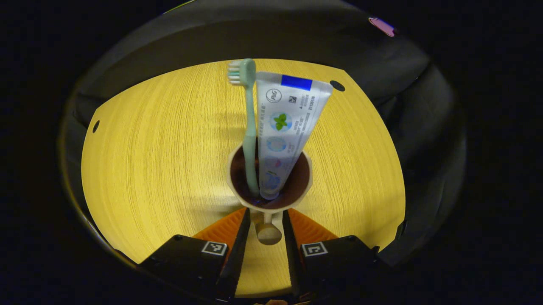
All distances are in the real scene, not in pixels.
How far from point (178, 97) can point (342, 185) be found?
38.8 centimetres

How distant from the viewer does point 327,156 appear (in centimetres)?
22.9

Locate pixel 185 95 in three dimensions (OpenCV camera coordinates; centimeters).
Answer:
(-18.1, -14.4, 22.1)

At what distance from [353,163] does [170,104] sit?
40.4 cm

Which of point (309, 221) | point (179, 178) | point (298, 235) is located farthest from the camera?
point (179, 178)

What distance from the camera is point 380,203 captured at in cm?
21.7

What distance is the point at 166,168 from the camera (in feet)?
0.59

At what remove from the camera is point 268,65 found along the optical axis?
28.9 centimetres

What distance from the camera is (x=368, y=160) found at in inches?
9.65

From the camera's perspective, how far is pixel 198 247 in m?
0.05

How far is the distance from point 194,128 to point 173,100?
4.42 inches

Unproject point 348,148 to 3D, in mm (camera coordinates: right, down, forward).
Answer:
(158, -15, 243)

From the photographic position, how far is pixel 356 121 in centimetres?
27.5

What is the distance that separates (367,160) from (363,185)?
2.55 inches

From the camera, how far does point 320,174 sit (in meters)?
0.22

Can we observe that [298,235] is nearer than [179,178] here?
Yes

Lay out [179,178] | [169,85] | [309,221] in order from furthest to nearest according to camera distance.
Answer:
[169,85]
[179,178]
[309,221]

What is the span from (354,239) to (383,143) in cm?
35.1

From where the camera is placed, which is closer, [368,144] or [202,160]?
[202,160]

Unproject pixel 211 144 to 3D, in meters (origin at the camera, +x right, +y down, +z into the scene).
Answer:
(-0.094, -0.021, 0.204)

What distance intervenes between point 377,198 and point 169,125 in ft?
1.54

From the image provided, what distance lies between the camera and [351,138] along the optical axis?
0.832 feet

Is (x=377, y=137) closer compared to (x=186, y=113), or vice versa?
(x=186, y=113)
